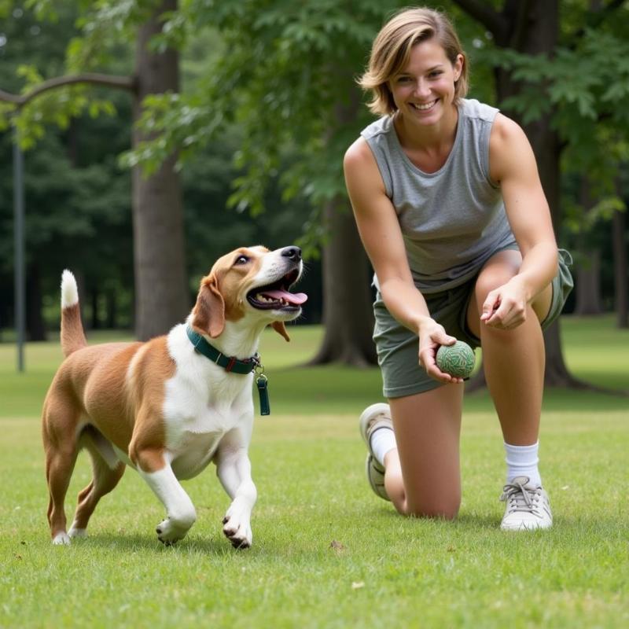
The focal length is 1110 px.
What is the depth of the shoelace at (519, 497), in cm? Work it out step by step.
Edges: (501, 494), (544, 494)
Actual span ≈ 19.3 cm
Apparent span = 544 - 501 = 43 px
Depth = focal length × actual span / apparent span = 1110 × 19.3 / 43 = 498.2 cm
